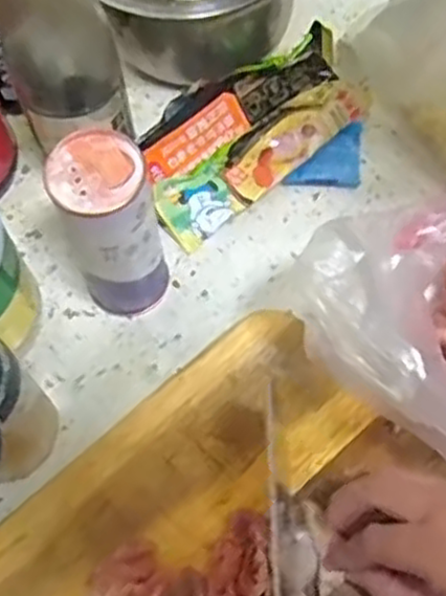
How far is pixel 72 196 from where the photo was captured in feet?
1.34

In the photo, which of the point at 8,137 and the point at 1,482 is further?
the point at 8,137

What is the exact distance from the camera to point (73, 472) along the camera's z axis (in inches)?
18.19

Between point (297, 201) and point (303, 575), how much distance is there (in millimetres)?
258

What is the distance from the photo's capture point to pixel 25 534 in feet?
1.47

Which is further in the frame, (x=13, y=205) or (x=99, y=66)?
(x=13, y=205)

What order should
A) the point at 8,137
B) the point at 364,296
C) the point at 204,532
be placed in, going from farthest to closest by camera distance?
the point at 8,137 > the point at 204,532 > the point at 364,296

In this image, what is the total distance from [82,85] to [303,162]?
0.17 metres

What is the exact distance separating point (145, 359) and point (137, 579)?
143mm

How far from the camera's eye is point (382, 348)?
352 millimetres

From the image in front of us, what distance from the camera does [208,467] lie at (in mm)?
458

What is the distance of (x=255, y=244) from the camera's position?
0.55 m

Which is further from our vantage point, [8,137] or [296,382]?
[8,137]

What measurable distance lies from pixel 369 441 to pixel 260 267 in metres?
0.14

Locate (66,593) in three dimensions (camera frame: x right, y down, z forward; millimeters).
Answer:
(-87, 164, 432)

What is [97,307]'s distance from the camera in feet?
1.73

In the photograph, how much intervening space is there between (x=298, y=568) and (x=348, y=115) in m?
0.32

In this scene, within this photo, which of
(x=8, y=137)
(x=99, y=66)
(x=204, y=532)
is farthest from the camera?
(x=8, y=137)

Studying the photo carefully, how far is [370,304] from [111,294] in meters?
0.21

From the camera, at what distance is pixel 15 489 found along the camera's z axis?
479mm

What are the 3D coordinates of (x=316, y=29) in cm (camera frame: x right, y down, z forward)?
(6.8, -19.3, 55.5)

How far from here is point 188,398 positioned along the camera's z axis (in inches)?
18.64

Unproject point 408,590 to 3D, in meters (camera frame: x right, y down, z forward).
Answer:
(0.096, 0.150, 0.400)
